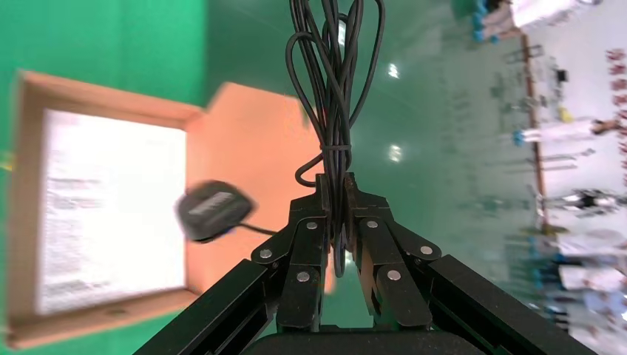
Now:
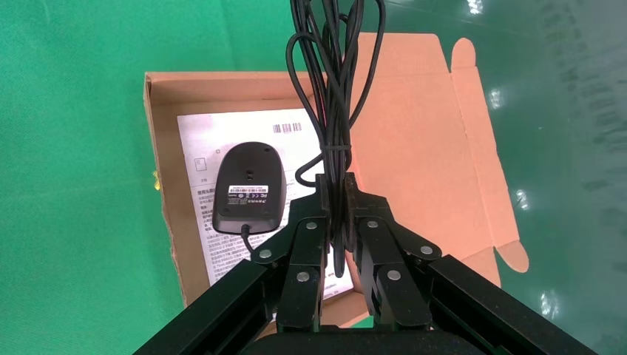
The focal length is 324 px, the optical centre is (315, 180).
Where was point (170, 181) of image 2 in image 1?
[25, 165]
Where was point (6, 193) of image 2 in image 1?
out of view
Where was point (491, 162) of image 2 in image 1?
hidden
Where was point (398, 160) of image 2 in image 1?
[244, 187]
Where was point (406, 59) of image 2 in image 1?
[272, 111]
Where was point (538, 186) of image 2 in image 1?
hidden
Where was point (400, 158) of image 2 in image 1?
[246, 187]
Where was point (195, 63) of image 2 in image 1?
[80, 69]
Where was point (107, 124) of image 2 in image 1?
out of view
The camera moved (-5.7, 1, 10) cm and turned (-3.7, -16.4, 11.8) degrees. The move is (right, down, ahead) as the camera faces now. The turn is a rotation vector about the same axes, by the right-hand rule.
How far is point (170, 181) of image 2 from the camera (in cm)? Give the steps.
Same point in image 1: (25, 165)
Lens distortion: small
Corrected for the turn = (25, 165) rotated by (3.7, 16.4, -11.8) degrees = (161, 189)
Parallax in x = 161 - 170 = -9 px, too small to triangulate
Depth ~ 27.7 cm
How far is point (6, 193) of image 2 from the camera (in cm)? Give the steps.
Same point in image 1: out of view, so can't triangulate
Depth ~ 22.6 cm
